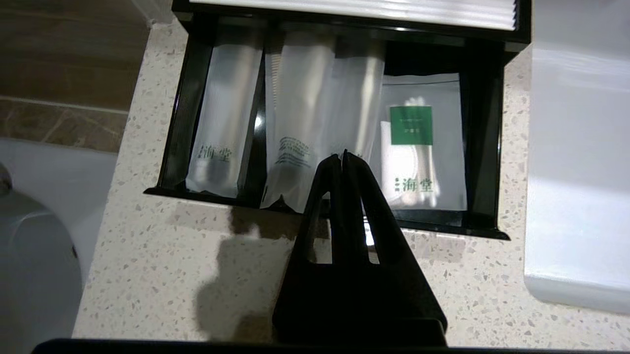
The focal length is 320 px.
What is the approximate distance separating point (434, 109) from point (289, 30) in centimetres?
11.1

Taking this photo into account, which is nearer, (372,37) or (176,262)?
(372,37)

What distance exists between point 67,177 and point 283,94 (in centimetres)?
45.4

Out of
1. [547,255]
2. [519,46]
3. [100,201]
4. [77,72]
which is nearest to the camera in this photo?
[519,46]

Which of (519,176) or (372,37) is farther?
(519,176)

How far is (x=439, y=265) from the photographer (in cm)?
22.7

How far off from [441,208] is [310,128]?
0.335 ft

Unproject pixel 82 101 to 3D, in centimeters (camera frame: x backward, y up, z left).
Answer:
(-53.6, 13.7, 39.1)

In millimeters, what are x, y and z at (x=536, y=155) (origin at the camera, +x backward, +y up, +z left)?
(-380, 33, -263)

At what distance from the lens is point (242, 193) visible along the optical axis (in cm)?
22.1

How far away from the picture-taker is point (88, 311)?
0.763ft

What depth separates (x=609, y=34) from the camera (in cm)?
36.3

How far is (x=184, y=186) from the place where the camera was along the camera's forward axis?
218mm

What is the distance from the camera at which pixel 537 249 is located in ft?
1.147

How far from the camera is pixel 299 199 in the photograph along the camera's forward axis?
19.2 cm

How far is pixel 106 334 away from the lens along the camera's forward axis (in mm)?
227

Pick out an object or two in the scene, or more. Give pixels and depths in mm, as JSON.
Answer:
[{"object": "drawer", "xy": [485, 148], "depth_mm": 205}, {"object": "wider pouch", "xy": [315, 108], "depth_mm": 219}, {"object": "narrow pouch", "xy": [221, 113], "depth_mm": 223}]

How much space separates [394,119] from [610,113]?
1.168 feet
